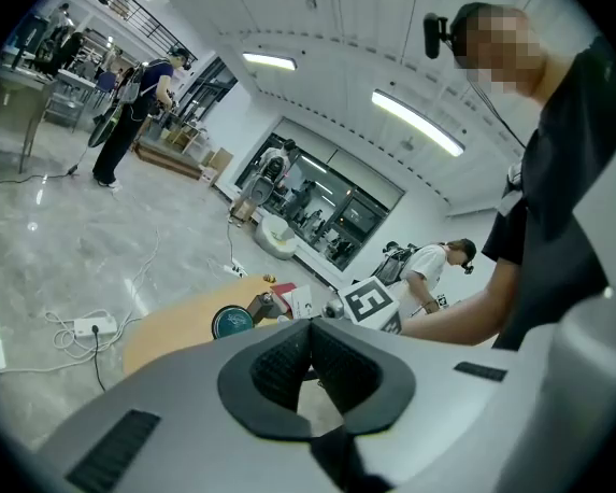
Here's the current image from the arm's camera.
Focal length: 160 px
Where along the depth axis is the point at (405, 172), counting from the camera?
About 2.85 metres.
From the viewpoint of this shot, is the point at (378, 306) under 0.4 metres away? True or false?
True.
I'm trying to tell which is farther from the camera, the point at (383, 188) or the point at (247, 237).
The point at (383, 188).
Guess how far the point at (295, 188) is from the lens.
About 3.60 metres.
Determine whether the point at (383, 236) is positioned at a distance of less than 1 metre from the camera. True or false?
False.
